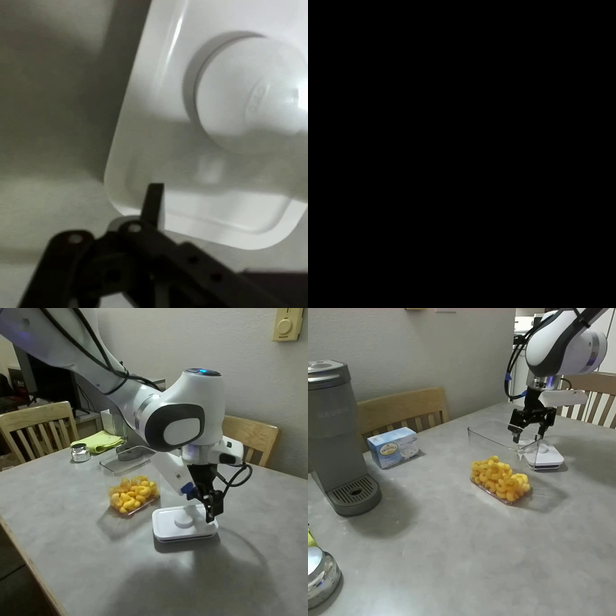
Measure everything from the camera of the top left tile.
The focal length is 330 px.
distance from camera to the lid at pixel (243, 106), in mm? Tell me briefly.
The lid at pixel (243, 106) appears at a camera distance of 142 mm.

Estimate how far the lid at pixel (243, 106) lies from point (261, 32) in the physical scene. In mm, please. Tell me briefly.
From point (261, 32) to the lid at pixel (243, 106) it is 33 mm.

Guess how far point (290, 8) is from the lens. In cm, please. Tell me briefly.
Point (290, 8) has a depth from the camera of 13.8 cm.

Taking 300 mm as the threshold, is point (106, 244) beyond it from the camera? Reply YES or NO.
NO

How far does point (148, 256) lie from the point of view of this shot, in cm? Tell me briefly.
Measured from the camera, point (148, 256) is 9.8 cm away.

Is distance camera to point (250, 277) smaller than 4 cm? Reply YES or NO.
NO

